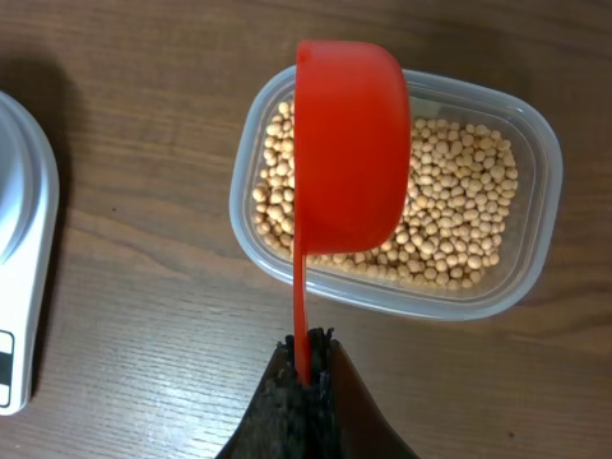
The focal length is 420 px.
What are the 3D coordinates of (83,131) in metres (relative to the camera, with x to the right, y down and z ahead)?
(-0.159, -0.070, 0.289)

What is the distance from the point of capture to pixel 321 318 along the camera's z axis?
280mm

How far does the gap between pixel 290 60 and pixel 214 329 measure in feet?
0.629

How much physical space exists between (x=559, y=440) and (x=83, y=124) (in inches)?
15.25

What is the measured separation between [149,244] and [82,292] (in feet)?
0.200

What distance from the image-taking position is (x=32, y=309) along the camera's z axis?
273mm

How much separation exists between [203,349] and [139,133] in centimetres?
15.8

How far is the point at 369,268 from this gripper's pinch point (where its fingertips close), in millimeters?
139

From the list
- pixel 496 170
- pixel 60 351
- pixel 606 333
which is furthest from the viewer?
pixel 60 351

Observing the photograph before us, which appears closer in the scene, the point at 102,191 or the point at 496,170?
the point at 496,170

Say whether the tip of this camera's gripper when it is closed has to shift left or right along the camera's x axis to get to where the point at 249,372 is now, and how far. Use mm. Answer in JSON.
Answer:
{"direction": "left", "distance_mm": 37}

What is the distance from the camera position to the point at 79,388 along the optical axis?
290mm

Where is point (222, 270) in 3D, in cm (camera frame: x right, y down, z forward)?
(-5.8, 2.9, 28.4)

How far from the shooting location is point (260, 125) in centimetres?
21.2

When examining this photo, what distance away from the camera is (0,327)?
27.1cm

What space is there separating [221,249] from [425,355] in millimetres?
154

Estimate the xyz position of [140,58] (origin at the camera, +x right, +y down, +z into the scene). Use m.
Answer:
(-0.117, -0.121, 0.287)

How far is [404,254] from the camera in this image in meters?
0.232

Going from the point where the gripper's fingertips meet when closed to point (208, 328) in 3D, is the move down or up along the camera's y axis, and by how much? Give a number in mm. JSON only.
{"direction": "down", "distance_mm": 34}

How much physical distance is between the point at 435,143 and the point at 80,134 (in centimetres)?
24.0

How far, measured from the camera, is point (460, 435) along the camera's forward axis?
27.5cm

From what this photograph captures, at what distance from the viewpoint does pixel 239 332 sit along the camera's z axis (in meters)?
0.283

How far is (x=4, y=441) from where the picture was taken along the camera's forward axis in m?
0.293

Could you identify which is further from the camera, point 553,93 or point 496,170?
point 553,93

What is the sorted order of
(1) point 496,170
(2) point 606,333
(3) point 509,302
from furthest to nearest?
(2) point 606,333, (1) point 496,170, (3) point 509,302

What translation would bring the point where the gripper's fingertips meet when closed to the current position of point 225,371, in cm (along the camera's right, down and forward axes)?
(-5.4, 6.4, 18.9)
